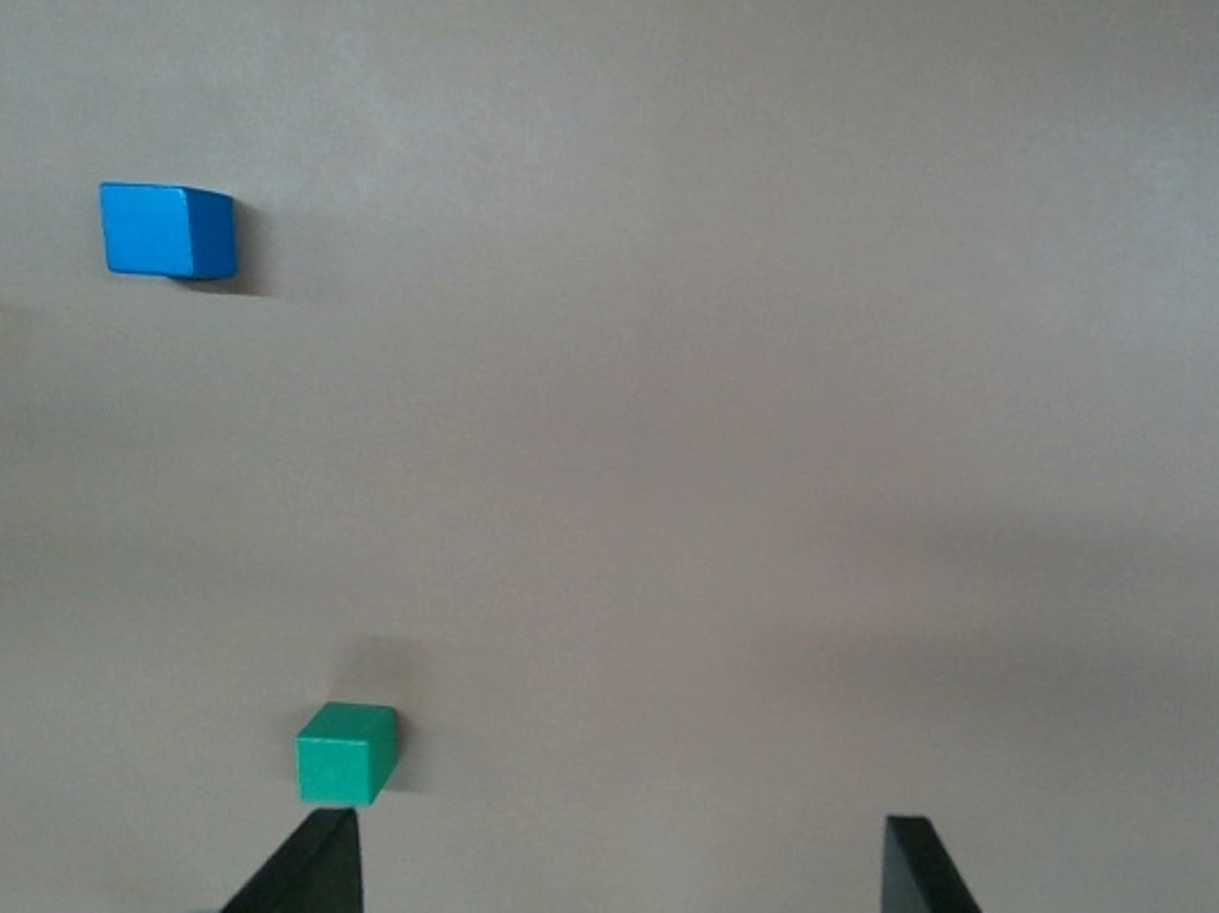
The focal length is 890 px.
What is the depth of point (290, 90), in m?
0.53
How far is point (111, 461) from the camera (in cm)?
58.4
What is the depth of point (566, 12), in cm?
51.4
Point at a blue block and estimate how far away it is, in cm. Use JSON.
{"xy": [162, 231], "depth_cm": 49.8}
